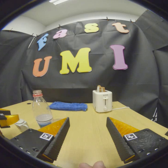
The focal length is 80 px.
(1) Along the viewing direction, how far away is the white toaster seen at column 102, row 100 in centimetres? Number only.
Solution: 48.2
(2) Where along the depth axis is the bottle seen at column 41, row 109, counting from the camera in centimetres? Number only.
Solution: 17.8
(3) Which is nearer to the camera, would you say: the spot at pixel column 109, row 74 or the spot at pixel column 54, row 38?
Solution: spot at pixel column 109, row 74
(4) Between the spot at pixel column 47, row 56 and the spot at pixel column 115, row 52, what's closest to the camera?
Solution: spot at pixel column 115, row 52
